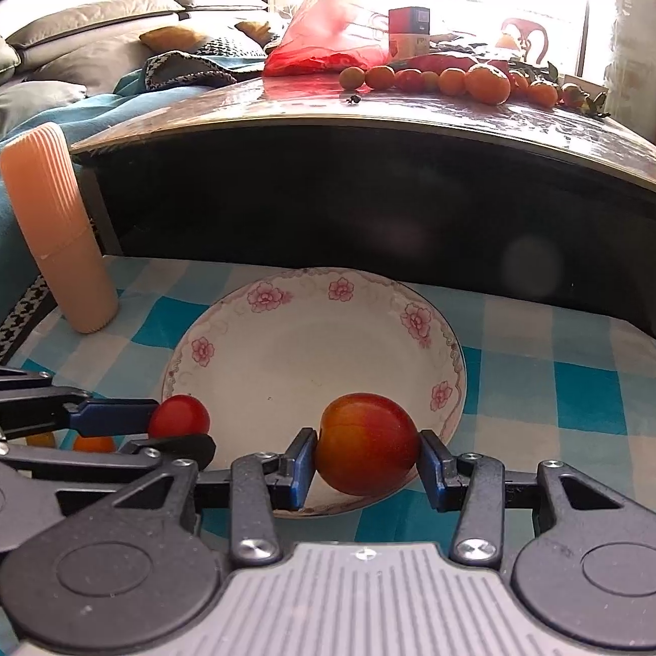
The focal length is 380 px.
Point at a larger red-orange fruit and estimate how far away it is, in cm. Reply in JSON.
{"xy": [368, 444], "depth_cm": 12.0}
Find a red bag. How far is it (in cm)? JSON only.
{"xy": [323, 45], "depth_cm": 48.2}
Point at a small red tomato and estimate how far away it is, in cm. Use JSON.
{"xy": [179, 416], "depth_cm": 15.8}
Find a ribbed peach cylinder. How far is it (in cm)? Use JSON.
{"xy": [55, 222], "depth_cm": 19.1}
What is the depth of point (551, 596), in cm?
4.2
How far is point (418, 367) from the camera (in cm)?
23.0
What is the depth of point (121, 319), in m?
0.282
